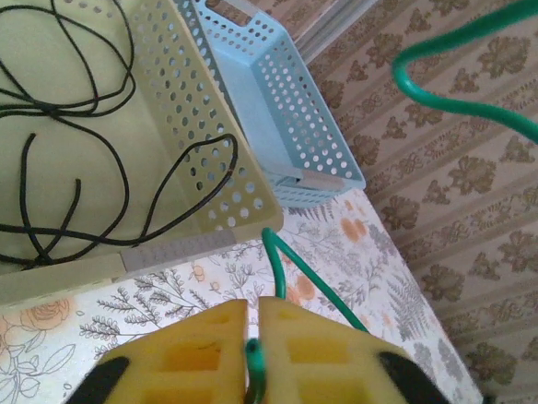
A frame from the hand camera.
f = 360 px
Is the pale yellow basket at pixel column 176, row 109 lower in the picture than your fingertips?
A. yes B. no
B
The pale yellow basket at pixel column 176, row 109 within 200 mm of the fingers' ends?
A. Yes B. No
B
